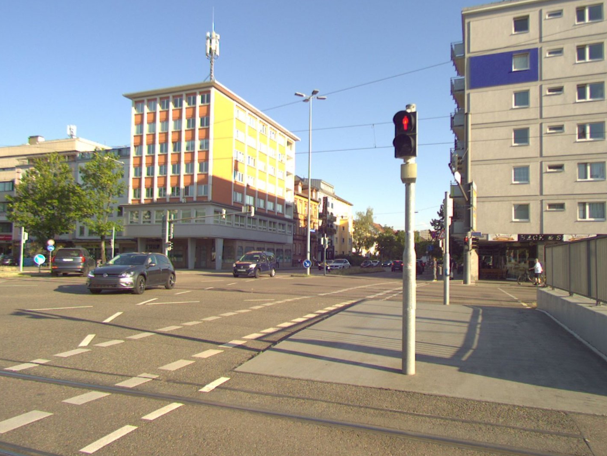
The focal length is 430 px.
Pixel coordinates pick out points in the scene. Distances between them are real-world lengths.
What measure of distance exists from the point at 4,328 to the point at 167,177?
48976 mm

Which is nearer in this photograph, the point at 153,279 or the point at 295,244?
the point at 153,279

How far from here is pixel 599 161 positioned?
3006 centimetres

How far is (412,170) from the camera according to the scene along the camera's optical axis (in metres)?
5.23

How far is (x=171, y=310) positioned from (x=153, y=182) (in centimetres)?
4832

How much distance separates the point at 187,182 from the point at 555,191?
133 ft

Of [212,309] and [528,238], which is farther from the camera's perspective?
[528,238]

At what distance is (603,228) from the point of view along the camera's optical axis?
29667mm

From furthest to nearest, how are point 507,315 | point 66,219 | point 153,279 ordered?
point 66,219, point 153,279, point 507,315

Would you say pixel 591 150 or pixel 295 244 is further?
pixel 295 244

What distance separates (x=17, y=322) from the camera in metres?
9.20

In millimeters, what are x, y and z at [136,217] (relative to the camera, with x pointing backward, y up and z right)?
(-57431, 1313, -22298)

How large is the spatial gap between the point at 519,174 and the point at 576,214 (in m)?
6.51

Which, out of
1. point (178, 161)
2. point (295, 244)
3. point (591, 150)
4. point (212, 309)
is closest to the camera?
point (212, 309)

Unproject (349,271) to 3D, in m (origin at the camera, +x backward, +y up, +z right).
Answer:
(-45.55, -4.46, 4.84)

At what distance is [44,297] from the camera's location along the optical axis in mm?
14275

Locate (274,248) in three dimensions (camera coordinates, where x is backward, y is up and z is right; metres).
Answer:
(-69.33, -3.15, -4.75)

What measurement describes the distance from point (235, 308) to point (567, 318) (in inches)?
311

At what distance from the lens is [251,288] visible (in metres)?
20.5

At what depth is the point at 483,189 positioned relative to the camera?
32779 millimetres

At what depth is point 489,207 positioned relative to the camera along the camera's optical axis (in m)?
32.5

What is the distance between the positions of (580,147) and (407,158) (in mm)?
31821

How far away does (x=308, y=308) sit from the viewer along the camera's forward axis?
1190cm
